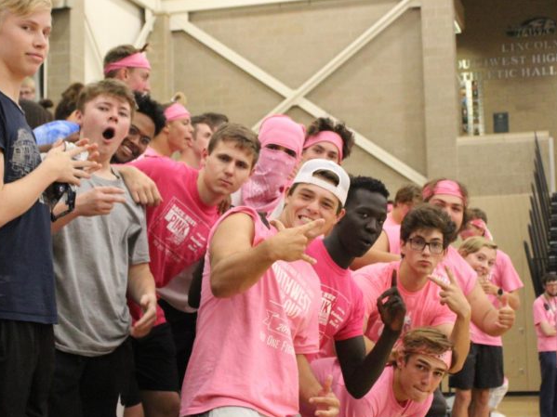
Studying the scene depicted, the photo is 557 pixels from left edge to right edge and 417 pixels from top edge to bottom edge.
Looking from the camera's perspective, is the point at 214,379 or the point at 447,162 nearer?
the point at 214,379

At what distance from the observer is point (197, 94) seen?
18.0 meters

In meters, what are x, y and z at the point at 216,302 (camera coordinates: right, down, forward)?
(-0.21, 0.32, 3.25)

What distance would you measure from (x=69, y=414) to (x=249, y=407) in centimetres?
78

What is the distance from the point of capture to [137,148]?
4687 millimetres

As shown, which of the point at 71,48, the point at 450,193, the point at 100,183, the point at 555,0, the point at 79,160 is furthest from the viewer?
the point at 555,0

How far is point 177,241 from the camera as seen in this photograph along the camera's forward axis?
4065mm

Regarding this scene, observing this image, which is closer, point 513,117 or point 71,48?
point 71,48

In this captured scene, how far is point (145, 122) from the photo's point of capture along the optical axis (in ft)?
15.4

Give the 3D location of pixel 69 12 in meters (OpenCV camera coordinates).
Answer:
(-3.29, -3.09, 14.88)

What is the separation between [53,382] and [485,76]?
18.1 m

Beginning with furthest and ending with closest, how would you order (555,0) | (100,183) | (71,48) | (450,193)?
1. (555,0)
2. (71,48)
3. (450,193)
4. (100,183)

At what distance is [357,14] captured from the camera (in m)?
17.5

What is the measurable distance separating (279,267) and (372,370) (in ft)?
2.44

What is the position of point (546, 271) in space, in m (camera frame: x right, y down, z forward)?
(4.12, 0.97, 14.46)

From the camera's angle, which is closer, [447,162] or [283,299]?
[283,299]

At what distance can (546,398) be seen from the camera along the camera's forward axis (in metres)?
11.2

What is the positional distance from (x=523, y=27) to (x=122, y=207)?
58.8ft

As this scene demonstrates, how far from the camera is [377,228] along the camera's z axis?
159 inches

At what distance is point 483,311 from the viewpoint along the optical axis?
5.58 meters

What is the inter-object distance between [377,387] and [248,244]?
56.5 inches

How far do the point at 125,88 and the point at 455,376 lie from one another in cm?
392

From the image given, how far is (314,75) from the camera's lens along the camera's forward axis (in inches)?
686
